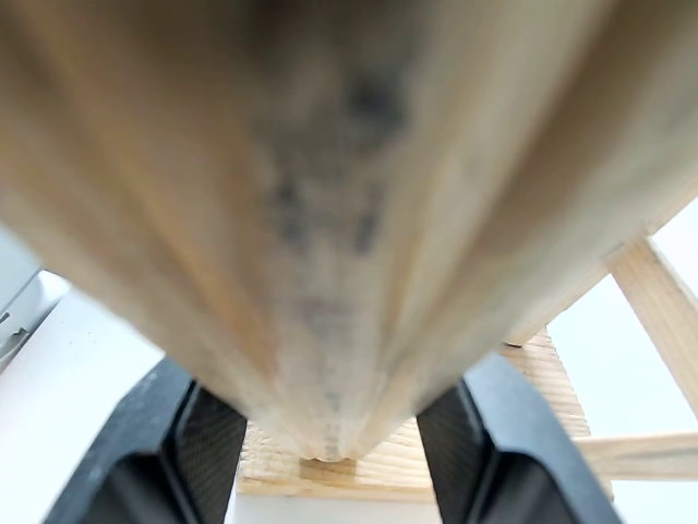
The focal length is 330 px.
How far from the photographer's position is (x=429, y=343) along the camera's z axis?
0.187 feet

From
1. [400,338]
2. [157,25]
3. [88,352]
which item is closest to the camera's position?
[157,25]

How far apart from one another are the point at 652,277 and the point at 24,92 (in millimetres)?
211

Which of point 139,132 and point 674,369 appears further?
point 674,369

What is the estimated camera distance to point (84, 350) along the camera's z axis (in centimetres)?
20.8

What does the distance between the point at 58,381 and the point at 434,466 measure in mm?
224

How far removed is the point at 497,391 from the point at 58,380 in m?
0.242

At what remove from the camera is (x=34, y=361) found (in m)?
0.198

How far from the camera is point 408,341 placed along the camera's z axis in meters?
0.056

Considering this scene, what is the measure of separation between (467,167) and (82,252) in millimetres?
47

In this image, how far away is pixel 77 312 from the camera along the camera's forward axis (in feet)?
0.727

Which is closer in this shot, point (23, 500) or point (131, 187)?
point (131, 187)

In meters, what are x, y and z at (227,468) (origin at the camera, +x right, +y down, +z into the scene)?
(-0.026, 0.042, 0.075)

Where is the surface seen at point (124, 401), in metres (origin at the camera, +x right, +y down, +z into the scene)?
(-0.040, 0.022, 0.060)

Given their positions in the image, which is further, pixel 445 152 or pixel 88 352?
pixel 88 352

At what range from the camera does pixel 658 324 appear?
0.144 meters

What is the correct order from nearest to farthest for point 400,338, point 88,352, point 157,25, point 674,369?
point 157,25 → point 400,338 → point 674,369 → point 88,352

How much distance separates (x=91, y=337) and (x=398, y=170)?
0.821ft

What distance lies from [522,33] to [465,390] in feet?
0.181

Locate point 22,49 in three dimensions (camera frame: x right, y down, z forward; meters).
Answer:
(-0.029, -0.021, 0.029)

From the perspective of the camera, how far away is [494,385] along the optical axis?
6.3 cm

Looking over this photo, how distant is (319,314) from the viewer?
0.050 meters

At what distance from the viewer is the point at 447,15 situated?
0.089 feet
